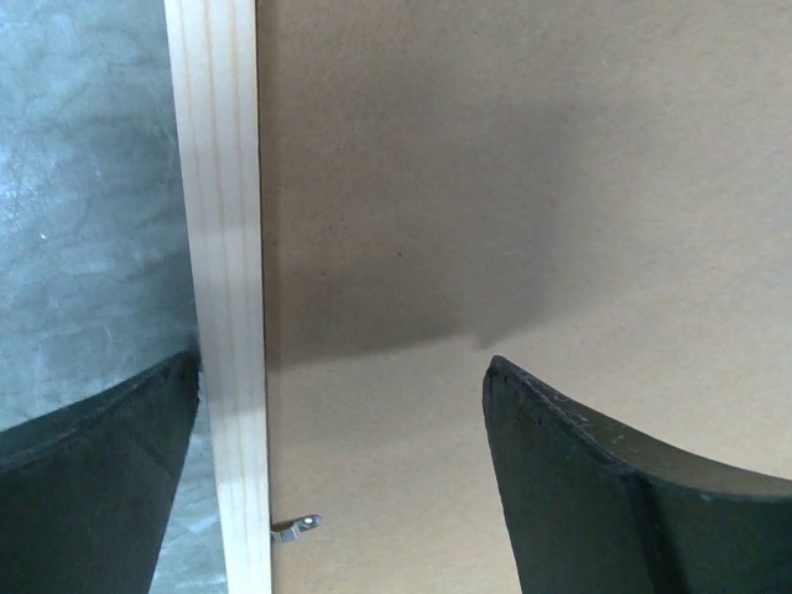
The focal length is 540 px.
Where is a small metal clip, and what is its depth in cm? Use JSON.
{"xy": [287, 531], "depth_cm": 19.7}
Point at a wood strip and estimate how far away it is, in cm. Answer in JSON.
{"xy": [210, 25], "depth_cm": 10.3}
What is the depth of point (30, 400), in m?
0.146
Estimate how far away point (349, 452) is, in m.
0.181
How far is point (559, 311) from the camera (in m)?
0.168
